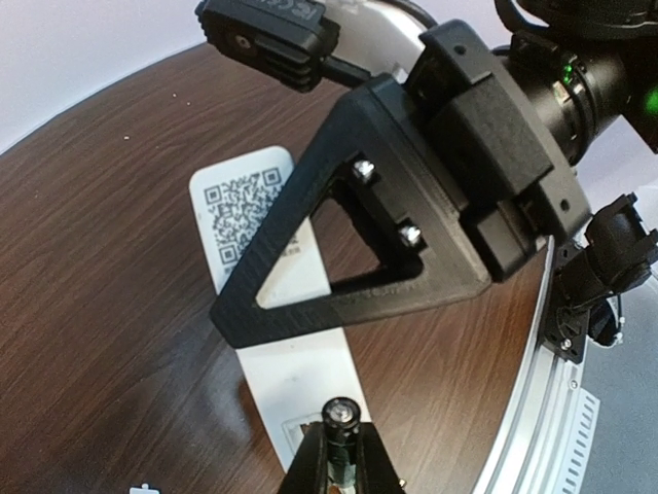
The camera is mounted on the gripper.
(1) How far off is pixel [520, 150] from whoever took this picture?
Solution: 7.0 centimeters
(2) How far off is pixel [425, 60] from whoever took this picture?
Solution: 7.9 centimeters
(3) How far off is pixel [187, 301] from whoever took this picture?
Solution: 28.3 centimeters
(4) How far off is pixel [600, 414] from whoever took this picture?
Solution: 29.1 centimeters
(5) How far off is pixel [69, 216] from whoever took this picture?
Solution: 29.9 centimeters
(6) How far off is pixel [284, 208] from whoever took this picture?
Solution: 9.6 centimeters
